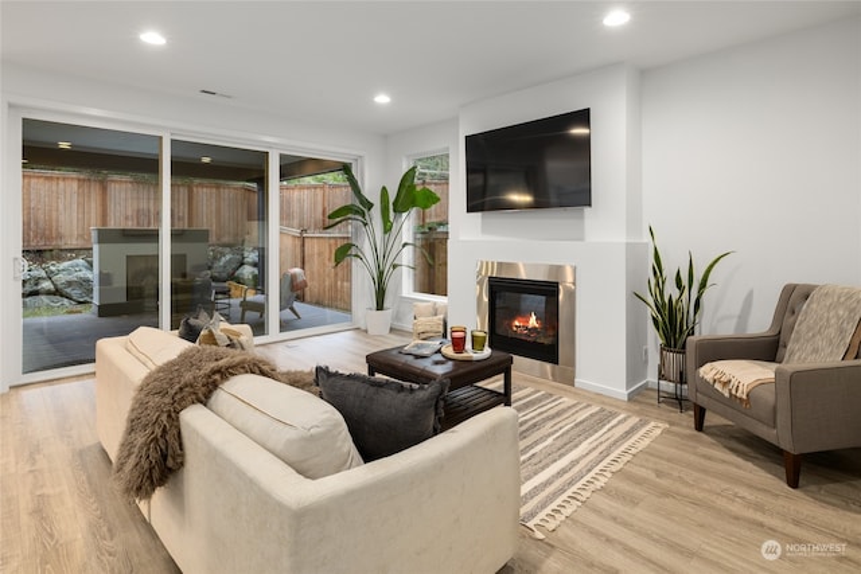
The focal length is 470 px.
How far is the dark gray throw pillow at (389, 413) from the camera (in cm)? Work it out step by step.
Endpoints: (315, 382), (448, 382)
Real size ≈ 39.4 cm
Apparent size = 448 - 315 = 133 px
Distance from the camera = focal length · real size / apparent size = 470 · 39.4 / 133 = 139.2 cm
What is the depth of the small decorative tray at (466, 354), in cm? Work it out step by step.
Endpoints: (440, 351), (491, 354)
Real size ≈ 31.2 cm
Apparent size = √((491 - 440)² + (354 - 351)²) = 51 px
Distance from the camera = focal length · real size / apparent size = 470 · 31.2 / 51 = 287.5 cm
